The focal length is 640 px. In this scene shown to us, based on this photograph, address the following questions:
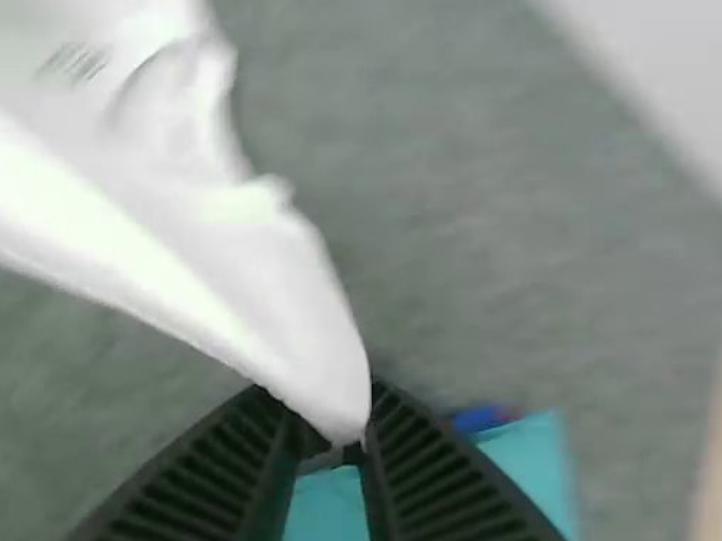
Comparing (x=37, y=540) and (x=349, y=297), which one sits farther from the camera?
(x=349, y=297)

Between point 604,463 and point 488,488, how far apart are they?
0.364m

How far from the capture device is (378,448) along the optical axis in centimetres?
10.6

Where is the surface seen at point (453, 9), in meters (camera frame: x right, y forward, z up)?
(0.060, 0.416, 0.169)

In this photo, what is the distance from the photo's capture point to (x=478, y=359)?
385 millimetres

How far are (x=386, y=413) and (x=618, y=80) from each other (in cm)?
44.5

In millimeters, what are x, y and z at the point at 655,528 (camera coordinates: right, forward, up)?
(198, 431, -174)

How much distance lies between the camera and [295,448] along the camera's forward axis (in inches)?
4.49

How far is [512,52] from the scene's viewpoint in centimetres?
43.5

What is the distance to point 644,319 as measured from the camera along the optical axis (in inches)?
18.02

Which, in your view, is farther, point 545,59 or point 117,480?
point 545,59

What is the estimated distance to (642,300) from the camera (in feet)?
1.509

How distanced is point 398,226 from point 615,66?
242 mm

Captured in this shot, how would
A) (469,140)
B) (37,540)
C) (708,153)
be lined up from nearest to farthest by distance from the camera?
(37,540) → (469,140) → (708,153)

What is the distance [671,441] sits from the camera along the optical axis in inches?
17.77

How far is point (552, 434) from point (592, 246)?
164 mm

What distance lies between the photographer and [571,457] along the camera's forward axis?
0.406 m

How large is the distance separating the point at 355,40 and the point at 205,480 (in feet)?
1.075

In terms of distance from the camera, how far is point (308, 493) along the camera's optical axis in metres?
0.273

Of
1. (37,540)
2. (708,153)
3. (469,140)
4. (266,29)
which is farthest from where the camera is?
(708,153)

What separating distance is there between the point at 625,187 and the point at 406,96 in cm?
19.1

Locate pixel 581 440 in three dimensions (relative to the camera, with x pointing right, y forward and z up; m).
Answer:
(0.142, 0.413, -0.110)
